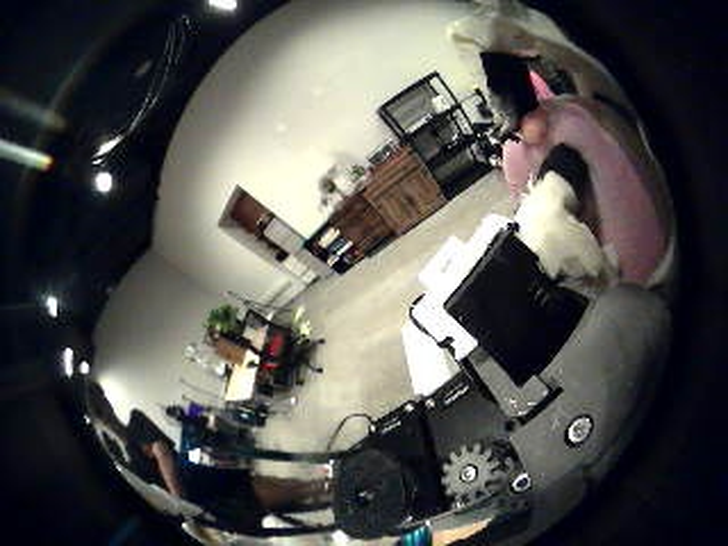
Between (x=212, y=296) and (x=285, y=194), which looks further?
(x=212, y=296)

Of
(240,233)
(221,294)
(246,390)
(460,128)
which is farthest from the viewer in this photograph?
(221,294)

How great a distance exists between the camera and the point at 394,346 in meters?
1.395

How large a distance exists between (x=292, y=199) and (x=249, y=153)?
0.907 metres

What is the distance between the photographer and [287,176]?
6.585 ft

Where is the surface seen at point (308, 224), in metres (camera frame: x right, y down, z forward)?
(-0.828, -0.670, 2.465)

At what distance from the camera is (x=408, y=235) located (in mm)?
2204

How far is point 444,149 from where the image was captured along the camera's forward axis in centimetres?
179.4

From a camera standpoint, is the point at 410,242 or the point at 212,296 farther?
the point at 212,296

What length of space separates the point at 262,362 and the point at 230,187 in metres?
2.463

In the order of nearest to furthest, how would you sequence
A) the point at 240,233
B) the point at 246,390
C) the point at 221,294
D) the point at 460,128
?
the point at 246,390 < the point at 460,128 < the point at 240,233 < the point at 221,294

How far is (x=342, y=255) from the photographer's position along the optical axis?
107.14 inches

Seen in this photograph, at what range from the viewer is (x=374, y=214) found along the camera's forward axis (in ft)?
7.167

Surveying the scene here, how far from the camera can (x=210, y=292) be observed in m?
3.374

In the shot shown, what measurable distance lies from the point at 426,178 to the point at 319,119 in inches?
58.07

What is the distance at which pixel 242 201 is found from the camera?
2318 mm

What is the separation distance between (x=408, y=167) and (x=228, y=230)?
3057 millimetres

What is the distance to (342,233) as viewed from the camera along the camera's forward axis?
233.1 centimetres

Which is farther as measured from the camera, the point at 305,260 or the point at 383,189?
the point at 305,260

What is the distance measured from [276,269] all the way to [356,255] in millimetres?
1591

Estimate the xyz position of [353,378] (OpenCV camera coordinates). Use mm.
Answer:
(-92, 1051, 1460)

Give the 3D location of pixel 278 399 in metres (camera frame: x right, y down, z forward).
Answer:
(-1.250, 1.932, 1.967)

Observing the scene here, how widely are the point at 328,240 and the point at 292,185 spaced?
91.7 centimetres
